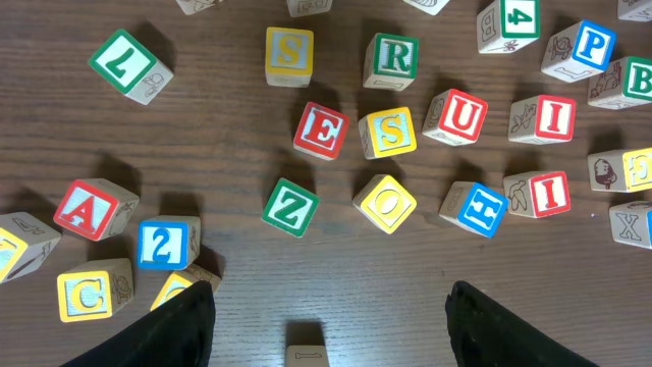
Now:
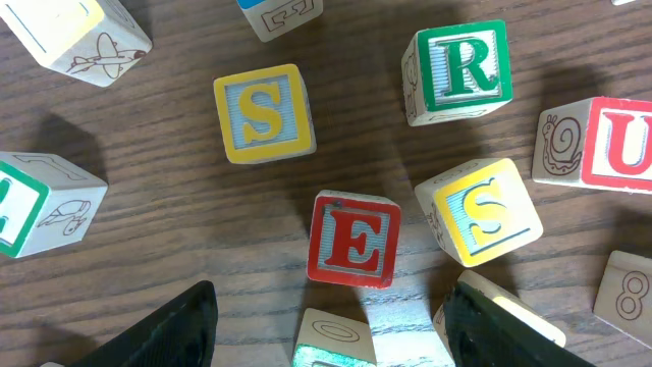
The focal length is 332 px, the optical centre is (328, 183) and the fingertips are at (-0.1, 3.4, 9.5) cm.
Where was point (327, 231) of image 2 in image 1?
[310, 121]
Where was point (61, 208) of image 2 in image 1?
[154, 76]
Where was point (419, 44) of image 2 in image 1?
[376, 40]
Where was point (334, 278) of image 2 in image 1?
[307, 146]
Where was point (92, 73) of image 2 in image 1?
[188, 4]
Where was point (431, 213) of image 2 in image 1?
[364, 131]
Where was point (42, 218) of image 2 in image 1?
[146, 77]
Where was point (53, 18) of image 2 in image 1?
out of view
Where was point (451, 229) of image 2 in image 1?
[373, 137]
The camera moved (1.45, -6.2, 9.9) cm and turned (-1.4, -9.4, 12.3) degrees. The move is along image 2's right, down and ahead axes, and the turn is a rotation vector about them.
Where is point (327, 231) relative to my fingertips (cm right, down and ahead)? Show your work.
In image 1: (310, 121)
Lens distortion: small
With the camera's turn undone = (310, 121) rotated by (1.4, 9.4, -12.3) degrees = (350, 112)
Shift in y = 112 - 231 = -119 px
Pixels from centre = 112 - 183 = -71 px
Depth = (focal length · move down - pixels from centre · move ahead) / shift = (332 · (-6.2) - (-71) · 9.9) / (-119) = (-2058.4 - (-702.9)) / (-119) = -1355.5 / (-119) = 11.4 cm
Right of the camera = (x - centre x) · depth / focal length = (327 - 328) · 11.4 / 332 = 0.0 cm
Down from the camera = (y - centre y) · depth / focal length = (231 - 183) · 11.4 / 332 = 1.6 cm
Offset = (right, down, depth) - fingertips = (0.0, 1.6, 11.4) - (-0.1, 3.4, 9.5) = (0.1, -1.8, 1.9) cm
Is that point where the fingertips would close? no
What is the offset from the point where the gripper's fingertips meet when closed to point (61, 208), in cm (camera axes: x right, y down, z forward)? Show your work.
In image 1: (154, 76)
Lens distortion: small
With the camera's turn undone = (154, 76) rotated by (1.4, 9.4, -12.3) degrees = (199, 107)
Shift in x = 199 - 61 = 138 px
Pixels from centre = 199 - 328 = -129 px
Depth = (focal length · move right - pixels from centre · move ahead) / shift = (332 · 1.45 - (-129) · 9.9) / 138 = (481.4 - (-1277.1)) / 138 = 1758.5 / 138 = 12.7 cm
Right of the camera = (x - centre x) · depth / focal length = (61 - 328) · 12.7 / 332 = -10.2 cm
Down from the camera = (y - centre y) · depth / focal length = (208 - 183) · 12.7 / 332 = 1.0 cm
Offset = (right, down, depth) - fingertips = (-10.2, 1.0, 12.7) - (-0.1, 3.4, 9.5) = (-10.1, -2.4, 3.2) cm
Is that point where the fingertips would close? no
